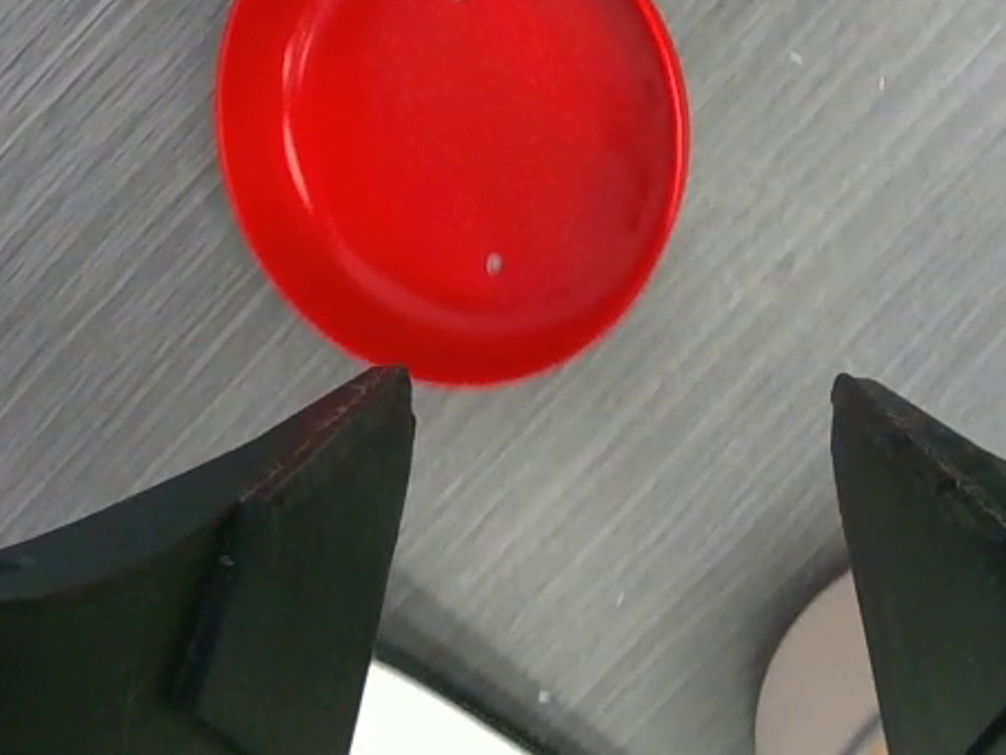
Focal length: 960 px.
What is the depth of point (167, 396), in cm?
24.7
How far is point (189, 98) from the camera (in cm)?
23.4
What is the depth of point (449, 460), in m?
0.26
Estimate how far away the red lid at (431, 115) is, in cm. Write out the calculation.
True size ~ 10.9 cm
Edge pixels: (225, 44), (679, 202)
Apparent size = sqrt((679 - 225)**2 + (202 - 44)**2) = 481 px
Depth = focal length * true size / apparent size = 960 * 10.9 / 481 = 21.8 cm
